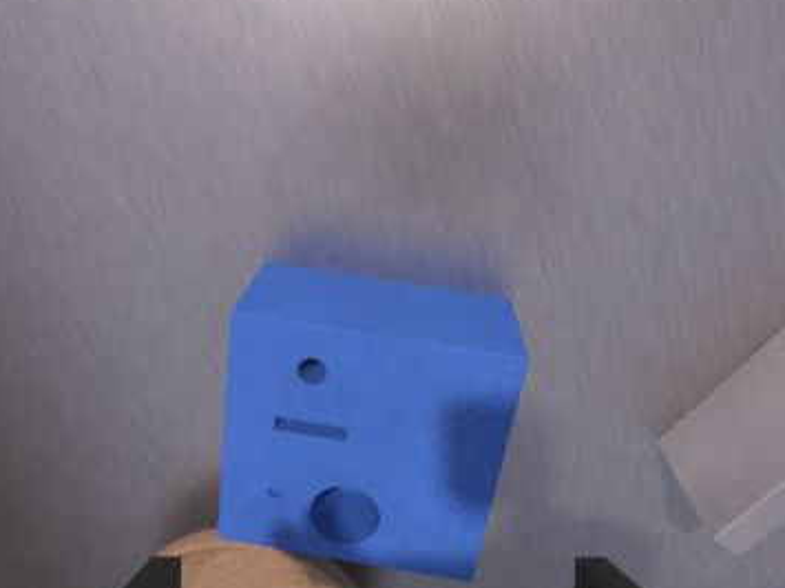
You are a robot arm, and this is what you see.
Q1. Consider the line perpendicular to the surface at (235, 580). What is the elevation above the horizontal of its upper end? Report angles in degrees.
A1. 90°

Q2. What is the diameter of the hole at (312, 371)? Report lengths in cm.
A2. 1cm

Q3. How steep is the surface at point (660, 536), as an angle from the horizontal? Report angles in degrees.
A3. 0°

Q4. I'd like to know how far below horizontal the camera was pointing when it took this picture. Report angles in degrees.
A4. 69°

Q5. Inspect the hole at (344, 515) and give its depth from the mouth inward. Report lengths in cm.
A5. 4cm

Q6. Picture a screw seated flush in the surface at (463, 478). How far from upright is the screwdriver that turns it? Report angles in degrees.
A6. 0°

